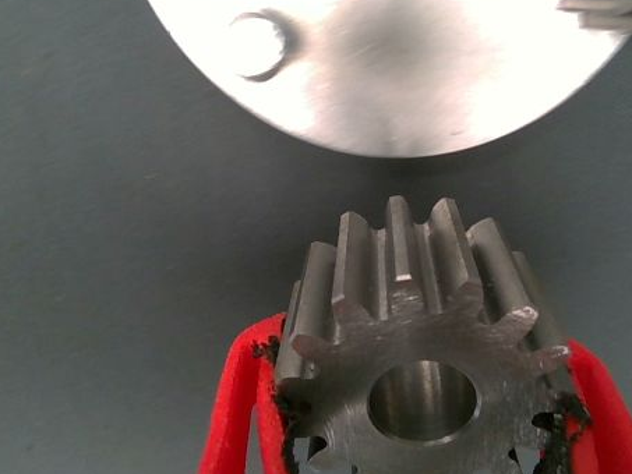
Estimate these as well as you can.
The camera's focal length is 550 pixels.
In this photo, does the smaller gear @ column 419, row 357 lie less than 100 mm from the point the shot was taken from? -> Yes.
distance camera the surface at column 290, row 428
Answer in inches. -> 3.0 in, roughly.
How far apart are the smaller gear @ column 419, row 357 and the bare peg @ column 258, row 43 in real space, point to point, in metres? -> It's about 0.093 m.
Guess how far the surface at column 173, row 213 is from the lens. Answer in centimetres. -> Around 16.0 cm.
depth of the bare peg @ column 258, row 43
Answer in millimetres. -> Approximately 135 mm.
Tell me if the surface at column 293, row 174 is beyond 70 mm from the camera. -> Yes.
